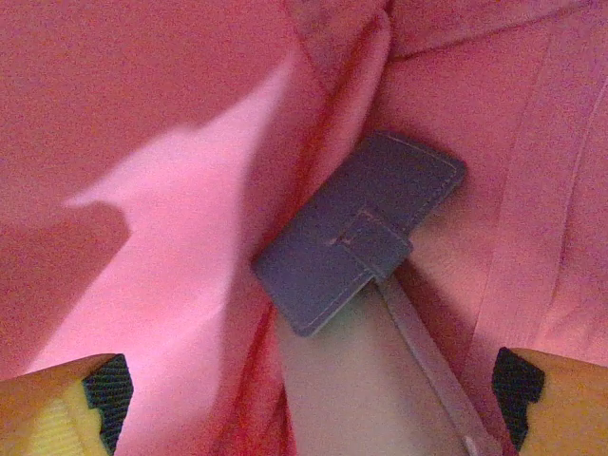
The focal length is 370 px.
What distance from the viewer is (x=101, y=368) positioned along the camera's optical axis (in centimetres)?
8.2

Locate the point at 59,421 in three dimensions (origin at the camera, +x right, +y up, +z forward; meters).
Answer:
(-0.047, -0.036, 0.069)

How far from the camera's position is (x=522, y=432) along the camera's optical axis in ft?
0.272

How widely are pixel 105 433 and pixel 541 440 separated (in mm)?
95

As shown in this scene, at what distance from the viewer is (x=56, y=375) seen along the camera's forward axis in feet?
0.255

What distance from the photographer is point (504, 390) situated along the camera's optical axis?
0.294 ft

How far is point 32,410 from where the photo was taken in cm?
6.4

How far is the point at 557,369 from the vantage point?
0.250ft

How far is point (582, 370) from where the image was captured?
0.250ft

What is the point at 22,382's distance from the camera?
0.075 m

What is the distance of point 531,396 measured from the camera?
0.079m

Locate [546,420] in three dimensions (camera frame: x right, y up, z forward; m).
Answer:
(0.049, -0.039, 0.075)

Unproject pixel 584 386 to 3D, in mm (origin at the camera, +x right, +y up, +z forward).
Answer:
(52, -30, 69)
